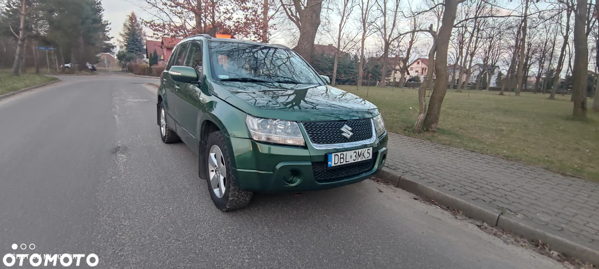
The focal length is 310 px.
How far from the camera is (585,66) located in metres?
10.7

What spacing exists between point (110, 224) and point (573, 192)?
5.63m

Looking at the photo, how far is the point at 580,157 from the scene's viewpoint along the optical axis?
6.20 m

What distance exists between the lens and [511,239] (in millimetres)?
3133

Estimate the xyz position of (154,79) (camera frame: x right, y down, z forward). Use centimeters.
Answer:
(-1535, -581, 3281)

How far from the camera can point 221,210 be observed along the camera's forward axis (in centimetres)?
316

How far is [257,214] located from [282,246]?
606 millimetres

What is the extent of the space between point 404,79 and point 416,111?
41.9 metres

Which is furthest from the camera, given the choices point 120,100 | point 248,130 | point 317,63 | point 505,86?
point 505,86

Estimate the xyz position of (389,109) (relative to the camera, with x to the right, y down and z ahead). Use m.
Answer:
(3.50, -0.96, 12.06)

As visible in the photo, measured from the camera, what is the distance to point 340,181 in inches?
116

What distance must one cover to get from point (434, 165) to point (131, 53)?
2809 inches

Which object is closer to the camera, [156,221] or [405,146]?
[156,221]

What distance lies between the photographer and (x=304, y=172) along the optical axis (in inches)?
107

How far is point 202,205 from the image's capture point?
3.33 meters

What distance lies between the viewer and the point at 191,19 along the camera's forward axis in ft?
49.0

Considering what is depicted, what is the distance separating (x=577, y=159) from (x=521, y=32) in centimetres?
550

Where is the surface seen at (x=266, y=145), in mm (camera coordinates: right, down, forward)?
(-280, 95, 2650)

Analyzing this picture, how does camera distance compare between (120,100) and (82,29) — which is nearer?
(120,100)

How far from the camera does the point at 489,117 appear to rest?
1109 cm

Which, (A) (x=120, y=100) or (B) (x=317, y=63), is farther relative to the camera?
(B) (x=317, y=63)

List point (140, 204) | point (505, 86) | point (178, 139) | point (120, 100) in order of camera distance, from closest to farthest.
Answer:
point (140, 204)
point (178, 139)
point (120, 100)
point (505, 86)

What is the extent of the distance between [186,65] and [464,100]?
19.2m
